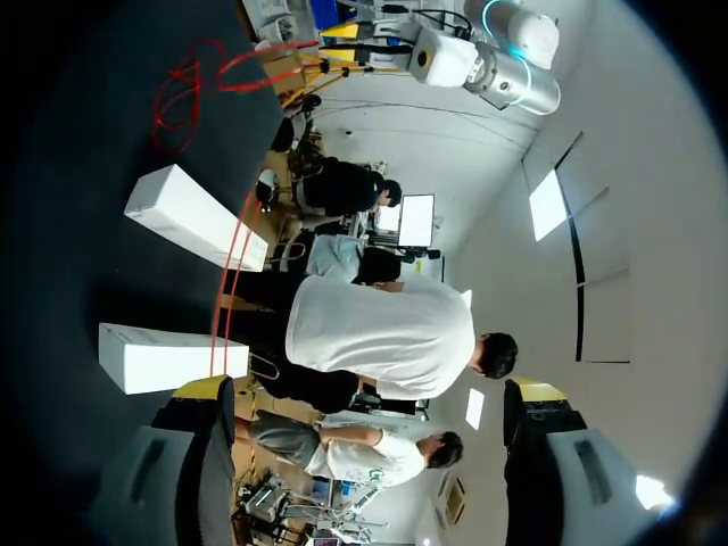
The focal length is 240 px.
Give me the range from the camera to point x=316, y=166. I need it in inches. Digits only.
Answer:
57.1
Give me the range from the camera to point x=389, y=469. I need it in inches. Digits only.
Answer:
35.8
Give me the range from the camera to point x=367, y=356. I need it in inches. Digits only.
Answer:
30.9
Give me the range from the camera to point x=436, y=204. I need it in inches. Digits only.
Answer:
153.7
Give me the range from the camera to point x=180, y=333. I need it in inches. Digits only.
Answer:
12.4
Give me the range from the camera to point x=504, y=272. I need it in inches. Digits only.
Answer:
117.1
